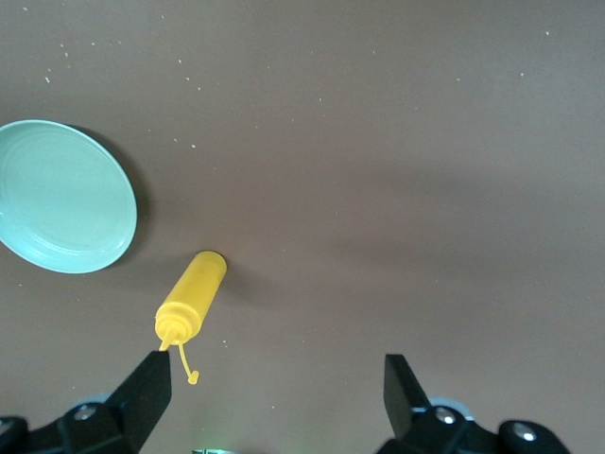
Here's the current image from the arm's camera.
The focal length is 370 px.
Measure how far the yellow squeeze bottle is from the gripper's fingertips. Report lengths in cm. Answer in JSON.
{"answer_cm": 25.4}
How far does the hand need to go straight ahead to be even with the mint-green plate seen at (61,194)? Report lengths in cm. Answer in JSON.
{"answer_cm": 31.8}
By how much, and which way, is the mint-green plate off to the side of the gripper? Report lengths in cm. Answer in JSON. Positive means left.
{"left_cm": 30.1}
